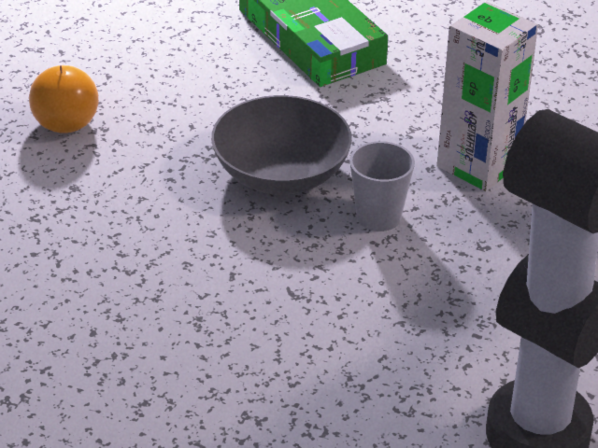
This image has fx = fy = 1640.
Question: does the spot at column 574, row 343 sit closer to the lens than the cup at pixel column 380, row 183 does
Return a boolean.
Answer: true

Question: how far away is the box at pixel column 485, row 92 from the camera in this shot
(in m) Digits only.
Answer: 1.82

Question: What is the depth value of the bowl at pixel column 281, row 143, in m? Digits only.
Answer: 1.95

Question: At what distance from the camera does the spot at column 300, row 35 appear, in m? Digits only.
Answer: 2.06

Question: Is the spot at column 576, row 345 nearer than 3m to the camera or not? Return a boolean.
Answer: true

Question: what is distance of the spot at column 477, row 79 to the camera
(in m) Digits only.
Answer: 1.82

